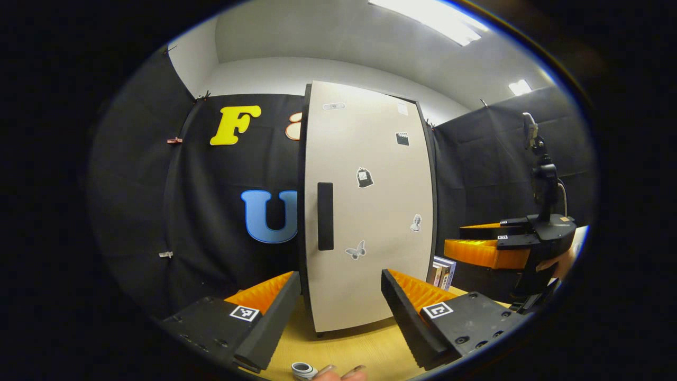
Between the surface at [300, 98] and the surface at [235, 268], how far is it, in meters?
Roughly 1.211 m.
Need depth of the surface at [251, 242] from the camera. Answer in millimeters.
It's about 737 mm away.
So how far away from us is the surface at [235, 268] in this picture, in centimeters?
Roughly 69.7 cm from the viewpoint.
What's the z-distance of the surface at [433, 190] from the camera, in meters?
That's 0.433 m.
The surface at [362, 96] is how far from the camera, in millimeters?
Its depth is about 443 mm.
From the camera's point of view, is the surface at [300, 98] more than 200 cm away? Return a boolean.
False
